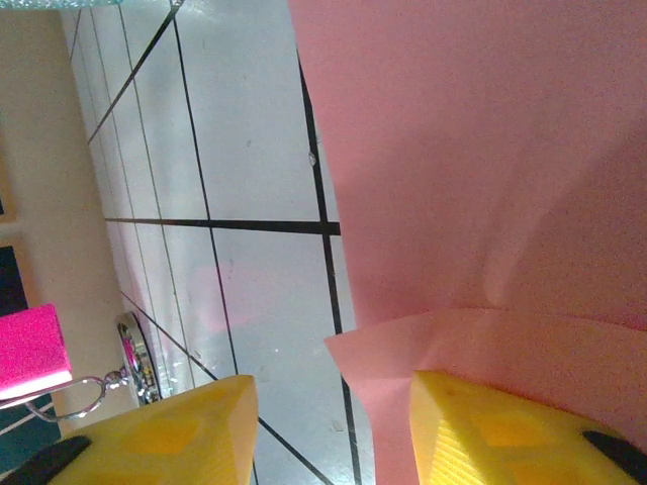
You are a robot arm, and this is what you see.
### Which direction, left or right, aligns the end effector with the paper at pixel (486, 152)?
right

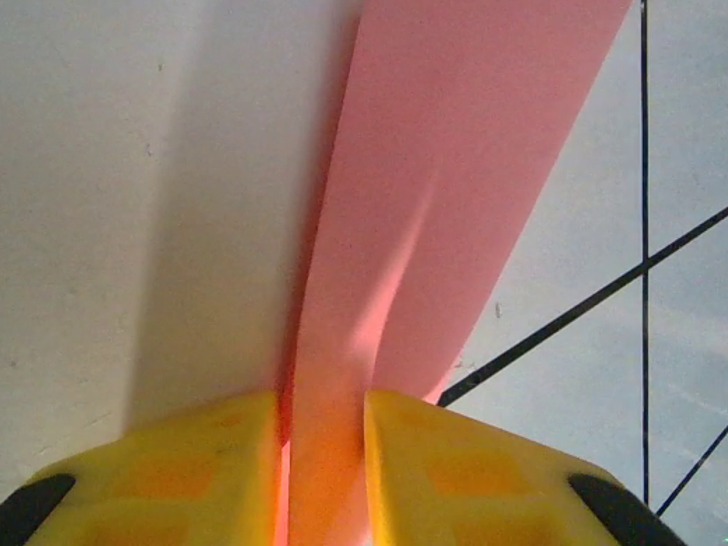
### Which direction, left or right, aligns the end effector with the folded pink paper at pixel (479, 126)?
right

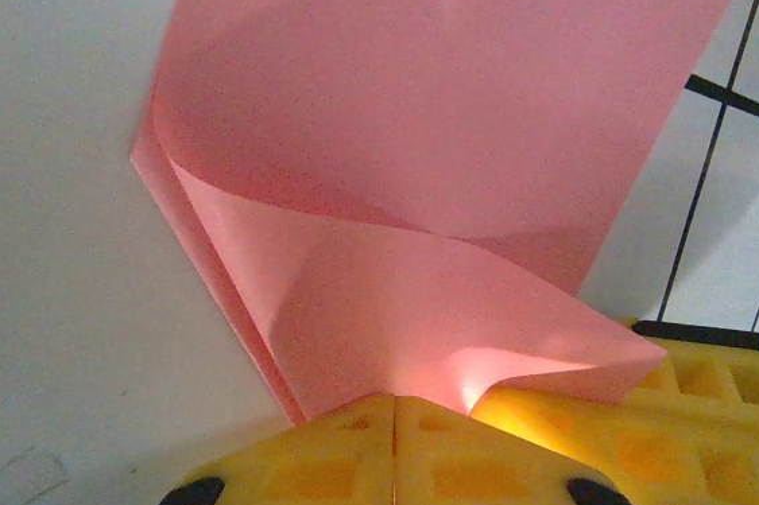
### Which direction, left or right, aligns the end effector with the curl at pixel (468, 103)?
right

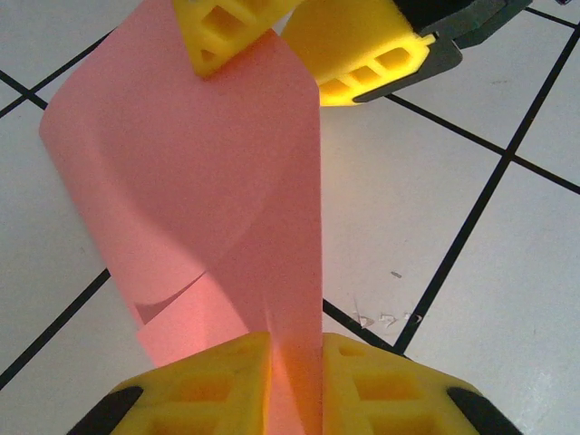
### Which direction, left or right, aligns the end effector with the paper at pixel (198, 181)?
left

